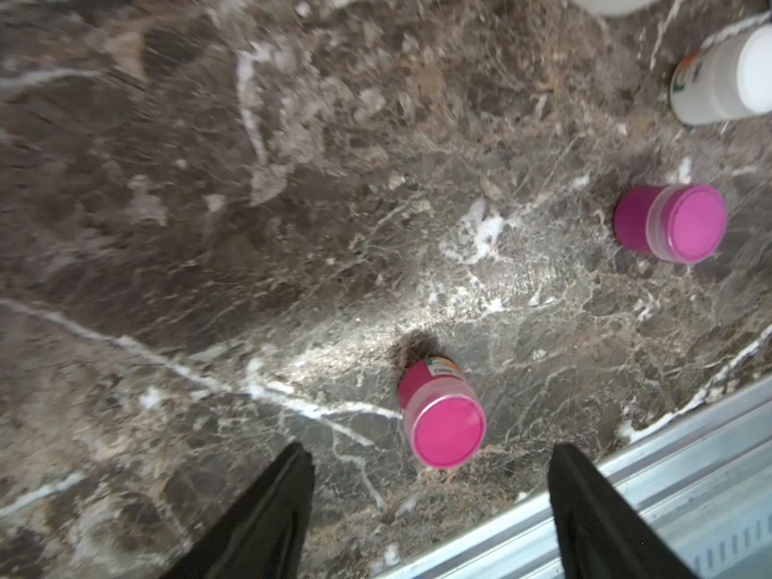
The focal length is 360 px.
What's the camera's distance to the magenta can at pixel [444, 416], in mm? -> About 145 millimeters
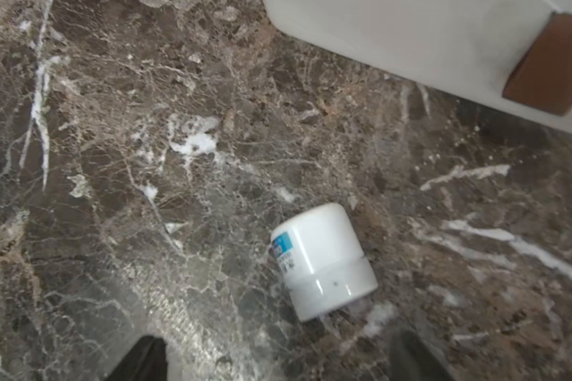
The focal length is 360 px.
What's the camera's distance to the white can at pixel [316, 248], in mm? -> About 136 millimeters
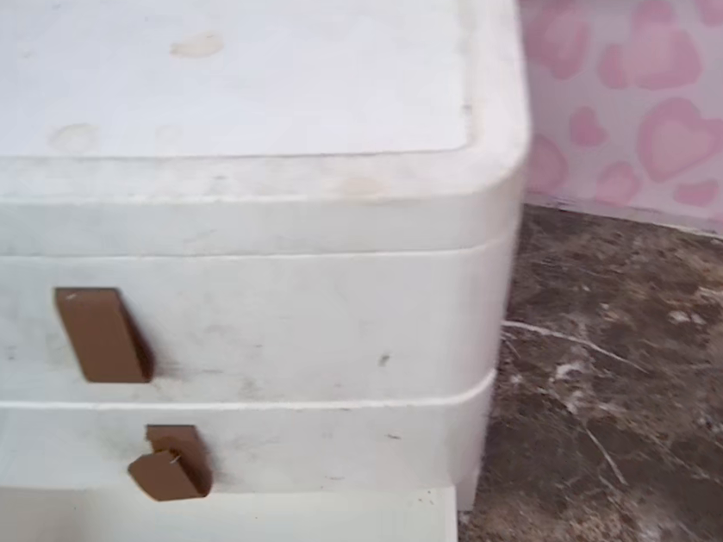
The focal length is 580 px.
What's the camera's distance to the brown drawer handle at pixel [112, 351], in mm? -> About 188 millimeters
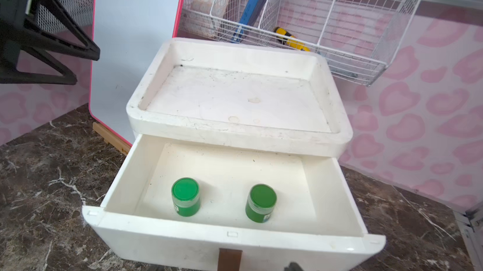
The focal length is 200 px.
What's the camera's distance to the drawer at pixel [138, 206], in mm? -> About 243 millimeters
